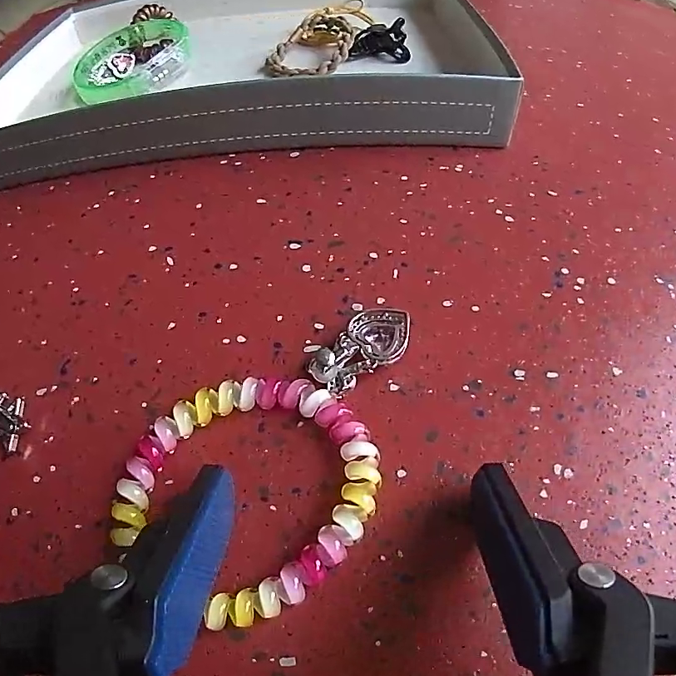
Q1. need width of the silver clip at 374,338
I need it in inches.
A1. The real-world width of the silver clip at 374,338 is close to 0.6 inches.

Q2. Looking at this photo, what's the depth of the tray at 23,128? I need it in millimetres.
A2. The z-distance from the camera to the tray at 23,128 is 179 millimetres.

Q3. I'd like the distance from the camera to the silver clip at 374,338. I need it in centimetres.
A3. The silver clip at 374,338 has a depth from the camera of 14.7 centimetres.

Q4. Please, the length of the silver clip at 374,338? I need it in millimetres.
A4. From one end to the other, the silver clip at 374,338 is roughly 34 millimetres.

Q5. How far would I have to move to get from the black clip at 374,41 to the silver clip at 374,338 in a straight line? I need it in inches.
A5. Measured point to point, the black clip at 374,41 and the silver clip at 374,338 are 7.9 inches apart.

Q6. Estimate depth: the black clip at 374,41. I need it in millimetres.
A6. The estimated depth of the black clip at 374,41 from the camera is 252 millimetres.

